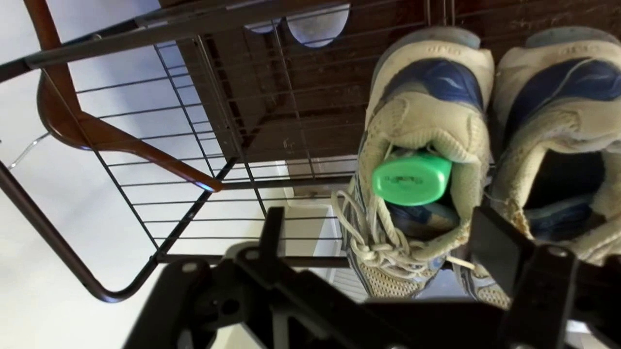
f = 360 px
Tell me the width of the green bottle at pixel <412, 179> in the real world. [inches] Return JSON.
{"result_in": 1.1}
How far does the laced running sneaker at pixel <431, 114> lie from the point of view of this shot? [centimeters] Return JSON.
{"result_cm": 19.5}
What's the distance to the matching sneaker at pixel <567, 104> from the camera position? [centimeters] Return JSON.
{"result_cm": 19.2}
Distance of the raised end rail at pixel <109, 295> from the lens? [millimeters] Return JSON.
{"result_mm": 437}
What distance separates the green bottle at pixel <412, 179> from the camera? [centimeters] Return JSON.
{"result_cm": 19.4}
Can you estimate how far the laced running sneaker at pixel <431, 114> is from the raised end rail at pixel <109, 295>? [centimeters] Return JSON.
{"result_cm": 43.6}
